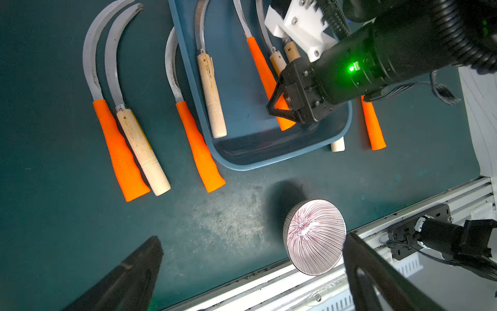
If the orange-handled sickle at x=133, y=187 is the target, which direction of camera turn would worsen the aim, left or right?
[a] right [b] left
[a]
If arms enter from the left and right edges of the photo and the nearer arm always does the grasp, should the left arm take the orange-handled sickle?
[a] no [b] yes
[b]
If someone accidentally deleted half the image and the wooden handle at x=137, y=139 survived, which half went, left or right?
[a] right [b] left
[a]
For a person standing where the camera is and facing the same way, which hand, left or right, is nearer to the wooden handle?
[a] right [b] left
[b]
